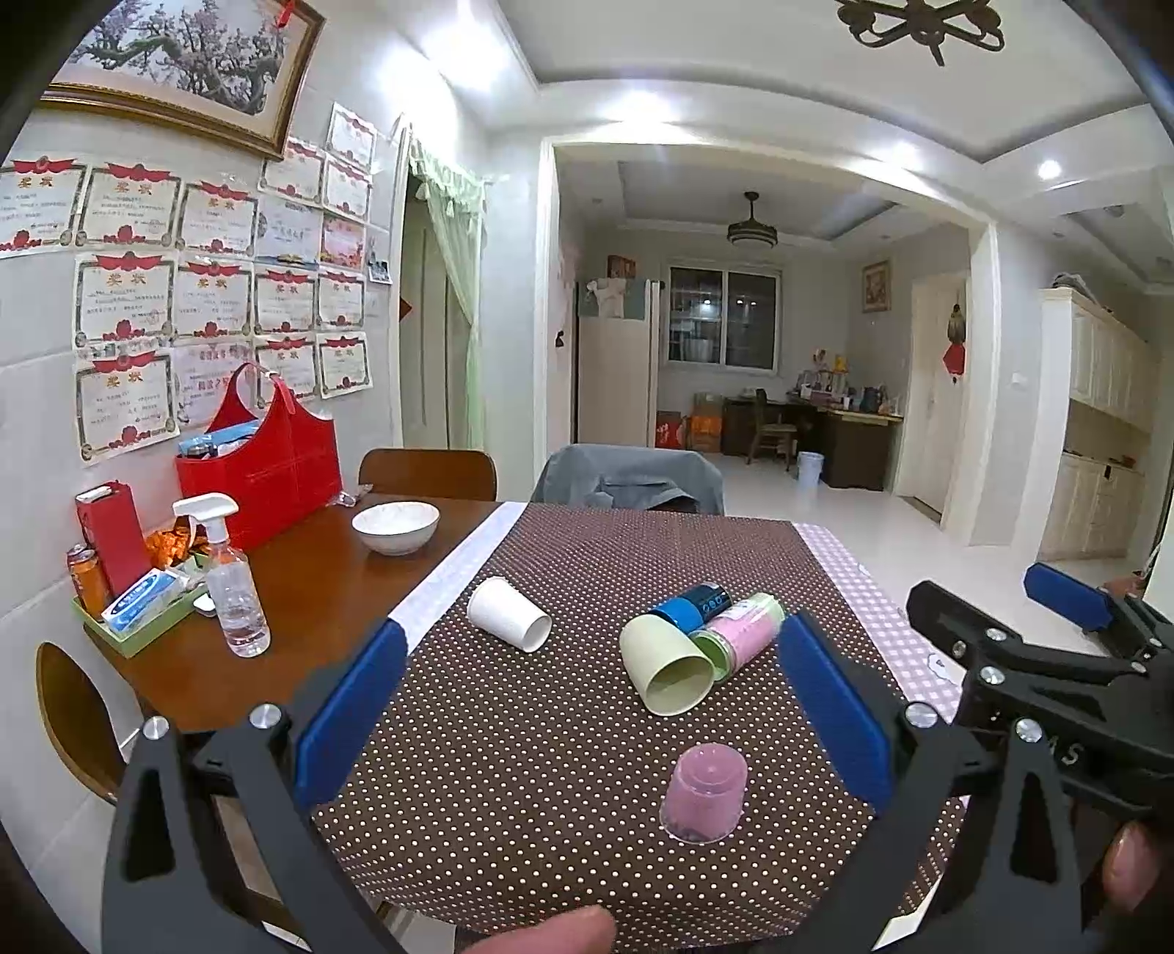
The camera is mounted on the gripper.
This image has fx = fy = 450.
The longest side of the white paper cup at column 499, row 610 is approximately eleven centimetres.
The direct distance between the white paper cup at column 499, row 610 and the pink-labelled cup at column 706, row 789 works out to thirty-three centimetres.
